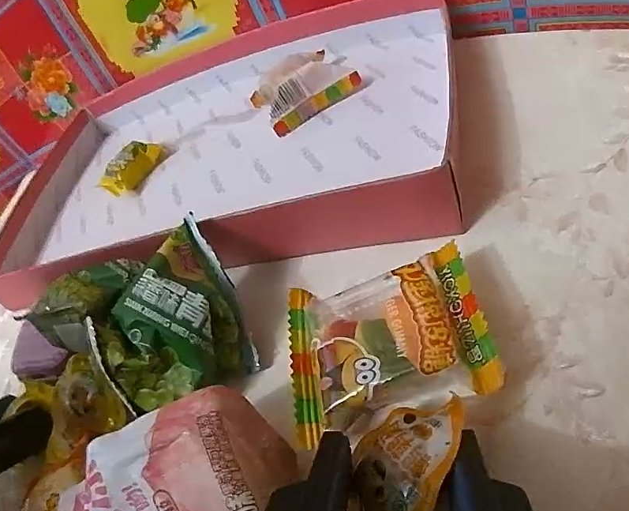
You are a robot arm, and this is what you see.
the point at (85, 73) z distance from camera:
33.4 centimetres
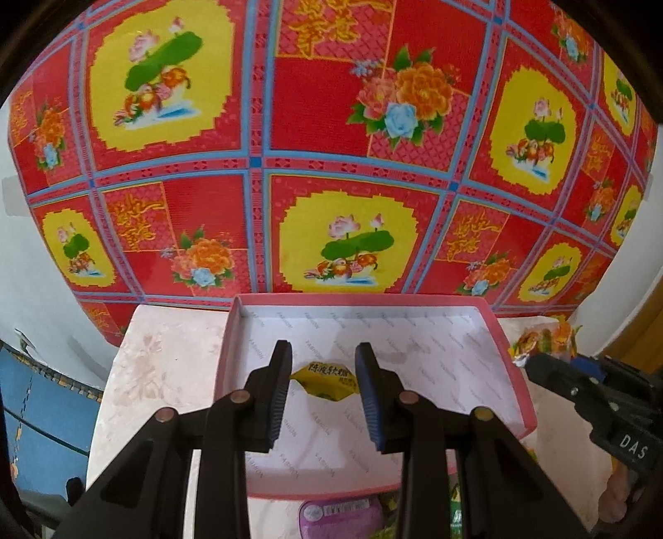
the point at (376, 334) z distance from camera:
24.9 centimetres
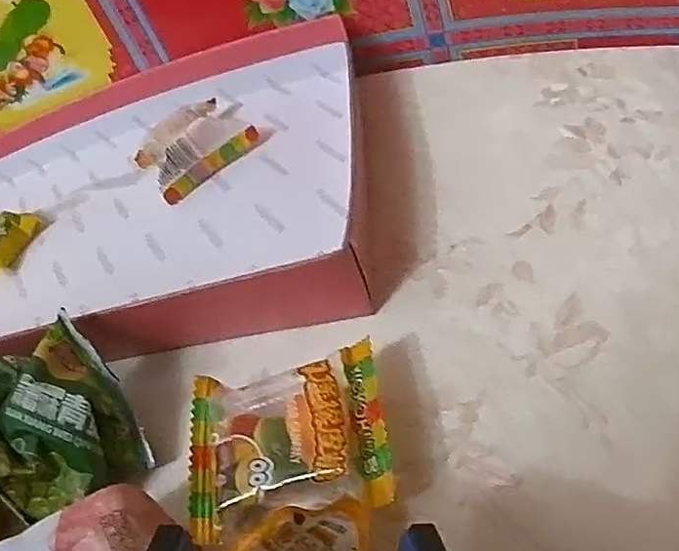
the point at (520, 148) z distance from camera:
23.3 centimetres
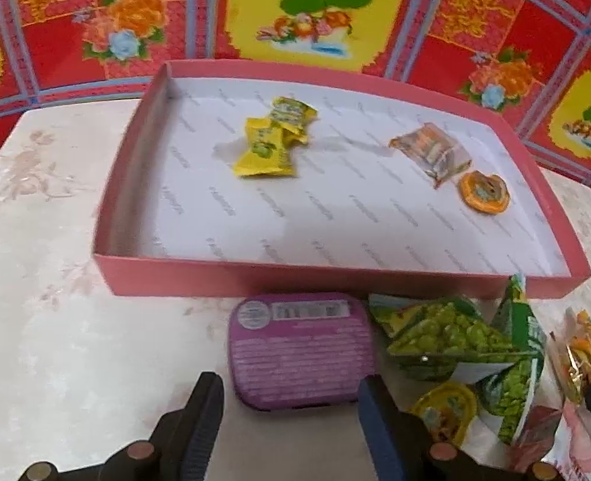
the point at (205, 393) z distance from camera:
9.8 centimetres
